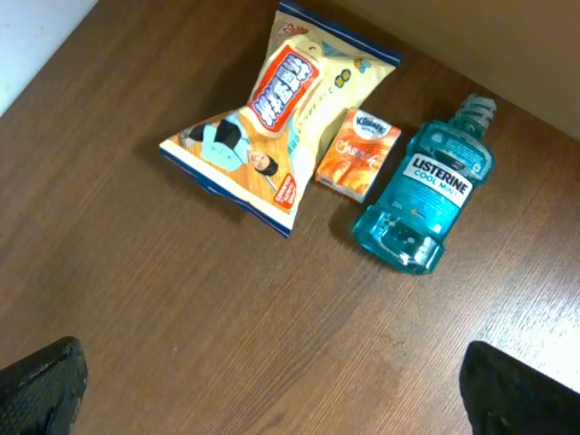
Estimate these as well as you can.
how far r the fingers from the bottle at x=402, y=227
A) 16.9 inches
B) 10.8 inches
B) 10.8 inches
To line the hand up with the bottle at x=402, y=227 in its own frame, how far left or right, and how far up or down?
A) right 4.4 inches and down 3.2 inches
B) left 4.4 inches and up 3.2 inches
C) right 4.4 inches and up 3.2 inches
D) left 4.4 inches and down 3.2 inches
A) right 4.4 inches and down 3.2 inches
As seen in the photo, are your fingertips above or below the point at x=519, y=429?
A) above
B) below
A) above
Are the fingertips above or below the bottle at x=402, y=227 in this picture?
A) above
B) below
B) below
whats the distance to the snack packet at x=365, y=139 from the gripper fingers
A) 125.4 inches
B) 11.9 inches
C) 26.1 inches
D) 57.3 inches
B) 11.9 inches
